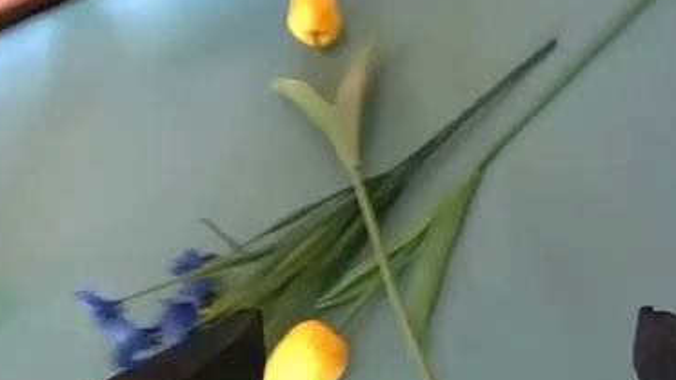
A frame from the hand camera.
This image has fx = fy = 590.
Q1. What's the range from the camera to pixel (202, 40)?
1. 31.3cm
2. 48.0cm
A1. 2

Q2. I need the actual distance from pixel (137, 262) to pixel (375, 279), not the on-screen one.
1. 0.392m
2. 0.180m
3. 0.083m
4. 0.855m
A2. 2

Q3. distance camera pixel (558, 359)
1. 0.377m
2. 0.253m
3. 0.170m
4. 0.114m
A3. 2

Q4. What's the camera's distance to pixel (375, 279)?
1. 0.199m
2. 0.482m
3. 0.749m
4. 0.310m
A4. 4

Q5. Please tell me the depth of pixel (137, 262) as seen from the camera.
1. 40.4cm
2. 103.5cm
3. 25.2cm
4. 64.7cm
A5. 1

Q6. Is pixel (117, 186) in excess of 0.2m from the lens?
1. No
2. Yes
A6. 2

